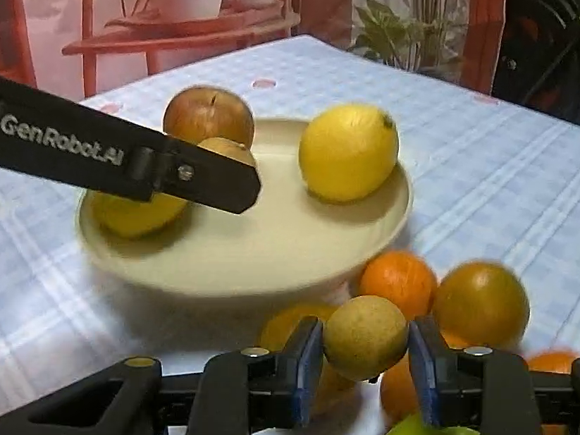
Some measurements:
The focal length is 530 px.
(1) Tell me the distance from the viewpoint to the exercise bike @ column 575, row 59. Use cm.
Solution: 110.1 cm
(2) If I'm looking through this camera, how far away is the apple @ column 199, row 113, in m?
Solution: 0.305 m
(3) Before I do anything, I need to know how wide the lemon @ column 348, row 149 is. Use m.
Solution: 0.056 m
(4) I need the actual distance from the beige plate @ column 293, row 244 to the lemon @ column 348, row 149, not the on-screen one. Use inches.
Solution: 2.4 in
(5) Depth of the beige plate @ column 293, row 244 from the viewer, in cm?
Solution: 28.3 cm
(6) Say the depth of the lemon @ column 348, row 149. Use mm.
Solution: 288 mm
